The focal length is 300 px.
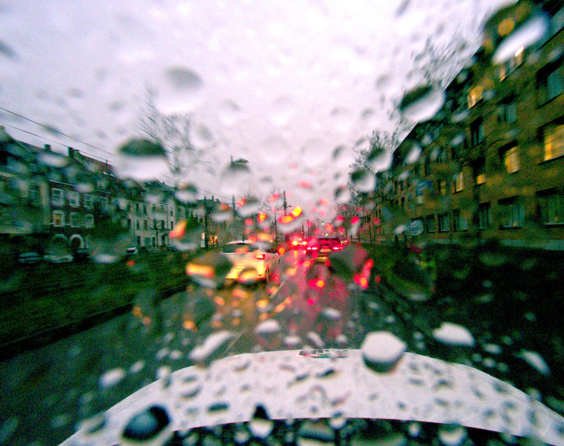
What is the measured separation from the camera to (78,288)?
11.8 meters

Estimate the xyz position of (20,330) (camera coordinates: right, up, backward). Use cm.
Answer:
(-407, -169, -523)

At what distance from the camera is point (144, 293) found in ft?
27.6

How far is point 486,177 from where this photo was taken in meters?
21.3

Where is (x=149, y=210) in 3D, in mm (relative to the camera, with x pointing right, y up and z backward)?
(-28169, 2458, -69577)

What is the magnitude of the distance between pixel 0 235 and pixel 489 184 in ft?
168

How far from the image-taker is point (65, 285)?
12.8m

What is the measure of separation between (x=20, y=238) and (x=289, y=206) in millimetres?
33354

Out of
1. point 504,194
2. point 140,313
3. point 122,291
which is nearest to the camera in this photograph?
point 140,313

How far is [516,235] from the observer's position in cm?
1753

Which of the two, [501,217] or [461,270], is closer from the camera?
[461,270]

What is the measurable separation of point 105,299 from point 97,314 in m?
1.53

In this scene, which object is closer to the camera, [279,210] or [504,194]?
[504,194]

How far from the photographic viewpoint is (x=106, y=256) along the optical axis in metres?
42.1

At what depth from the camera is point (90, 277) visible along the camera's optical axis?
51.4 feet

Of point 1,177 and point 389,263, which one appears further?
point 1,177

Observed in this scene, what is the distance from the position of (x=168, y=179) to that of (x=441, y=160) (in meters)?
10.0

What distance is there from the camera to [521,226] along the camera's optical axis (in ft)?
56.5

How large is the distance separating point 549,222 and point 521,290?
1321 centimetres

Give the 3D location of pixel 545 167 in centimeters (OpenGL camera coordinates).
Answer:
(1467, 306, -1496)

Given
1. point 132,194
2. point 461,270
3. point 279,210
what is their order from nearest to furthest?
point 461,270 → point 132,194 → point 279,210

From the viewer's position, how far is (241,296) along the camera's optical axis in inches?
357

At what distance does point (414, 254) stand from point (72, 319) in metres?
8.15
